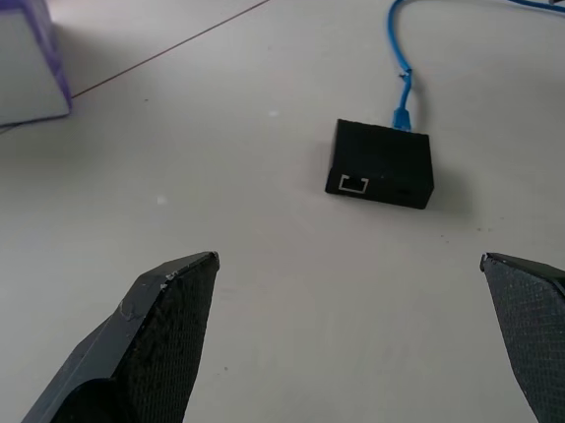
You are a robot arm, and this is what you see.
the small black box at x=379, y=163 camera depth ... 204 millimetres
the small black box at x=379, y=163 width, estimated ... 54 millimetres
